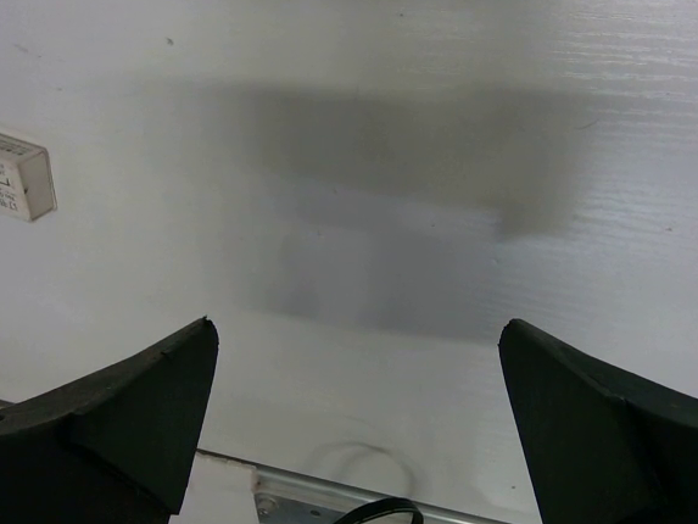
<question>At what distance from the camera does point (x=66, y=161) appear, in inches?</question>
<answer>8.1 in</answer>
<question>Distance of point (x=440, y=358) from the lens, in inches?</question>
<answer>8.2 in</answer>
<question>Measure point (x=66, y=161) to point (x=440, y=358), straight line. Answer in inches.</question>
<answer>7.1 in</answer>
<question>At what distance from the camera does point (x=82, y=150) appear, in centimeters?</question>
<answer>20.0 cm</answer>
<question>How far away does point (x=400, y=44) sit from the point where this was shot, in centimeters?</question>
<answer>14.5 cm</answer>
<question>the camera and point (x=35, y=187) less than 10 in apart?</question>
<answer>Yes</answer>
